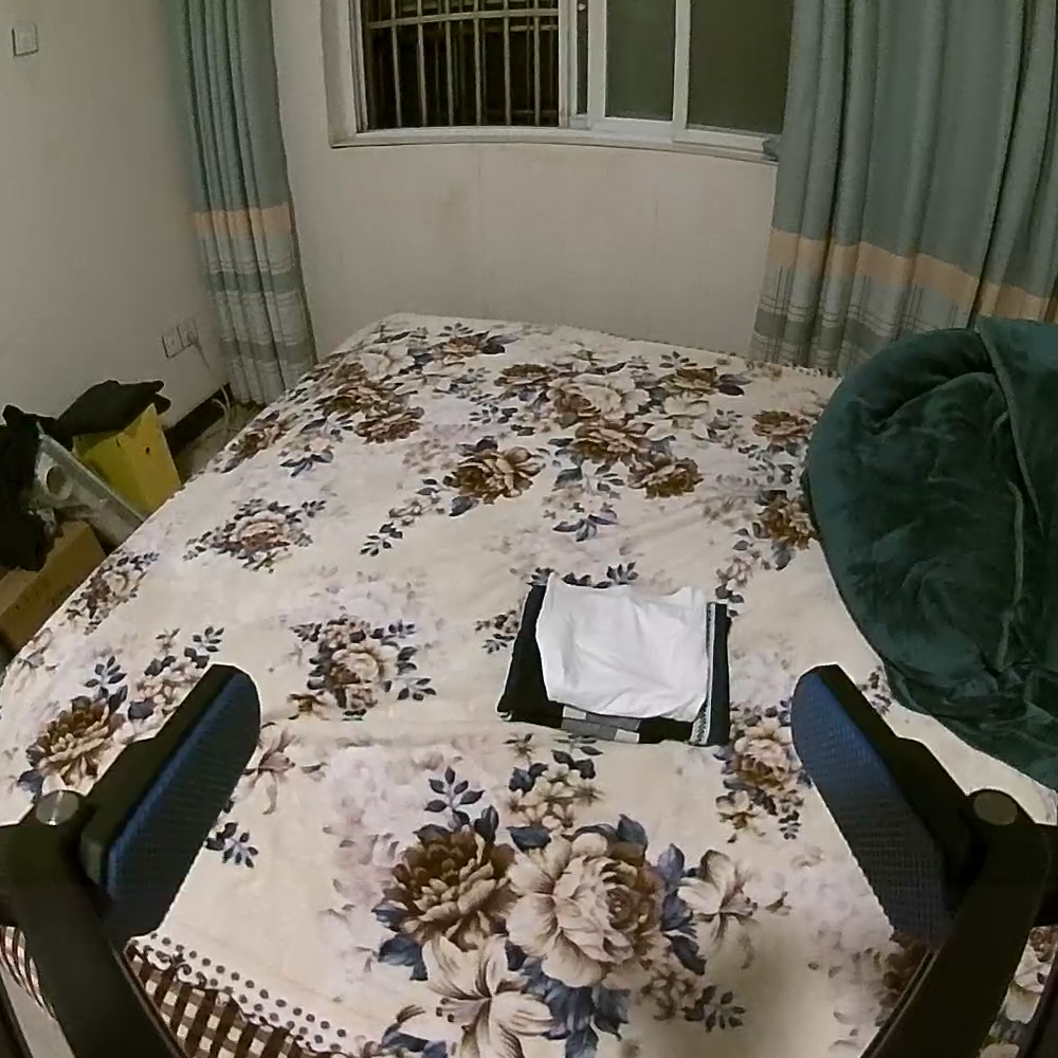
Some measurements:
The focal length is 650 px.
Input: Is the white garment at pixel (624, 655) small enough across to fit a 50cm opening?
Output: Yes
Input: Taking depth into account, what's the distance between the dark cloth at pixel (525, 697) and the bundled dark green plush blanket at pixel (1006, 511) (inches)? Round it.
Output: 30in
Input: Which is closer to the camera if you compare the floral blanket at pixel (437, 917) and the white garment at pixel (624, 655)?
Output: The floral blanket
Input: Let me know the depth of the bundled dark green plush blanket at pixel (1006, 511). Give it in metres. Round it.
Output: 0.77m
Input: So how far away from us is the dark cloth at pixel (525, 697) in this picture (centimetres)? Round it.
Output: 78cm
